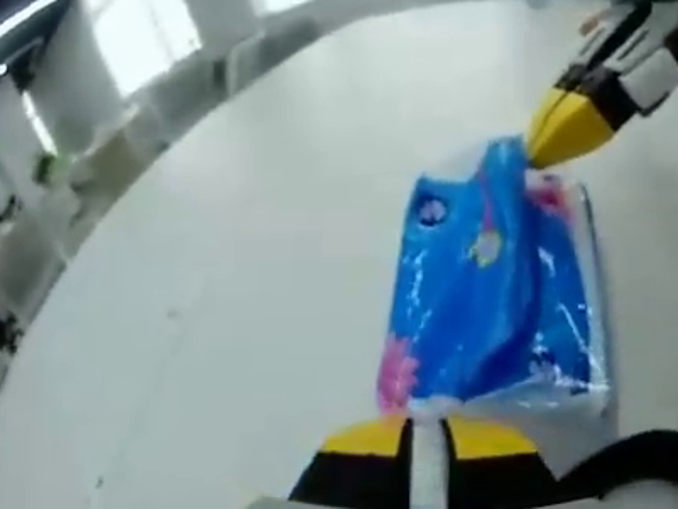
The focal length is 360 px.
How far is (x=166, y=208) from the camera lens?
567 mm

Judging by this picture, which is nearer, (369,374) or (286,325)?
(369,374)

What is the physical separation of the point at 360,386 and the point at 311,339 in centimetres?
5.8

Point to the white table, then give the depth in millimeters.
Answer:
(190, 361), 294 millimeters

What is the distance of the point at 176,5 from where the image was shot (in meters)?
2.344

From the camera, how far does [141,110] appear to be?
2464 millimetres

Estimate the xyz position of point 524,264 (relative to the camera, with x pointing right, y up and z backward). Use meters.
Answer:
(0.079, -0.004, -0.139)

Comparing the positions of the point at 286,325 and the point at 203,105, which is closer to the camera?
the point at 286,325

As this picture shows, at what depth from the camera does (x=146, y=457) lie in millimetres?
239

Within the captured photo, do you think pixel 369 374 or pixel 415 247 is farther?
pixel 369 374

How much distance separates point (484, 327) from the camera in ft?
0.441

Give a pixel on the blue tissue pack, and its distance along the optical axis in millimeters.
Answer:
(503, 291), 136 millimeters

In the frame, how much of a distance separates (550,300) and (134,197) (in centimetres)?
83.6

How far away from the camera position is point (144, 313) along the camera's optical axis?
37.6cm

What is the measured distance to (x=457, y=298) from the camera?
0.149 meters

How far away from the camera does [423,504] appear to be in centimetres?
14.7

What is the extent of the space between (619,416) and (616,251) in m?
0.128

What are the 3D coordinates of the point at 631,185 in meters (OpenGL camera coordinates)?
(0.254, 0.066, -0.237)

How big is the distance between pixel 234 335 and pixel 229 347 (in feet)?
0.039
